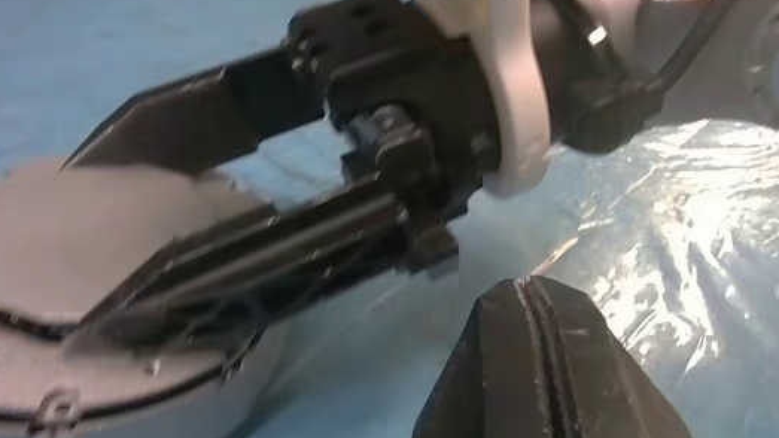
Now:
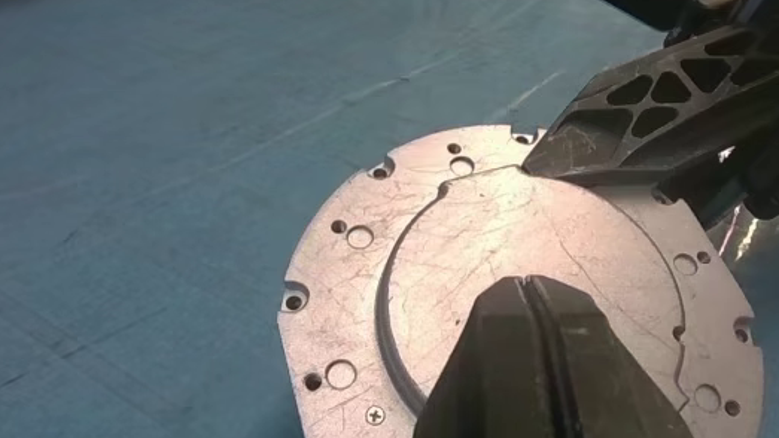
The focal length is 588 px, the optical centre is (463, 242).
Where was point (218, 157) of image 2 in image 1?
hidden
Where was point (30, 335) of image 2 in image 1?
out of view
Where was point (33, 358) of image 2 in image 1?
out of view
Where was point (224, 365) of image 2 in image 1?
hidden
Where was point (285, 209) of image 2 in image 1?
hidden
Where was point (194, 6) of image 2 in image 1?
out of view
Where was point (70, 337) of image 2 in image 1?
out of view
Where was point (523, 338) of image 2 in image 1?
on the gripper
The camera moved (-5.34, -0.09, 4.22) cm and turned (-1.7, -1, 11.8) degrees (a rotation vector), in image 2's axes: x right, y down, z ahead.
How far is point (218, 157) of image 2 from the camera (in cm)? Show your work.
In image 1: hidden, so can't triangulate
Depth by eye ≈ 23.0 cm
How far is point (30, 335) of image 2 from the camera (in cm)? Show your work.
In image 1: out of view, so can't triangulate
Depth by eye ≈ 15.6 cm
